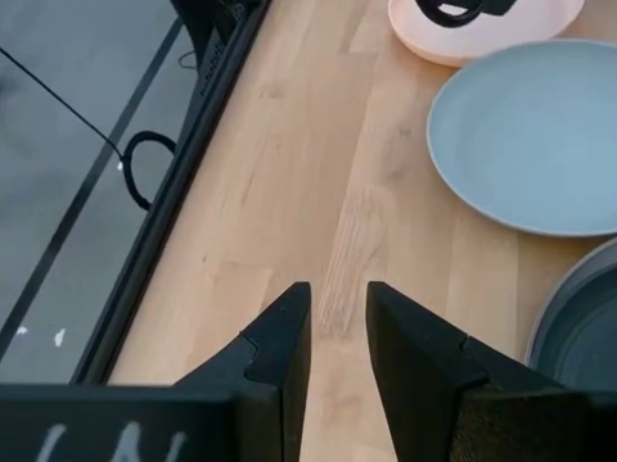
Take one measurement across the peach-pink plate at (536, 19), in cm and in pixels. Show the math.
Real span: about 15.6 cm
Edge pixels: (396, 33), (559, 33)
Span in the image = 559 - 396 = 163 px
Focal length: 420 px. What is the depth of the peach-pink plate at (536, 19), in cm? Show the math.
Distance from the camera = focal length * real span / span in the image = 420 * 15.6 / 163 = 40.2 cm
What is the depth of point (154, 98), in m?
1.951
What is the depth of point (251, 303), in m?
0.343
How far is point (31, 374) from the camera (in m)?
1.380
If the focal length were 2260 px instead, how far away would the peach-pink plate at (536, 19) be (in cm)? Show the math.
Distance from the camera = focal length * real span / span in the image = 2260 * 15.6 / 163 = 216.3 cm
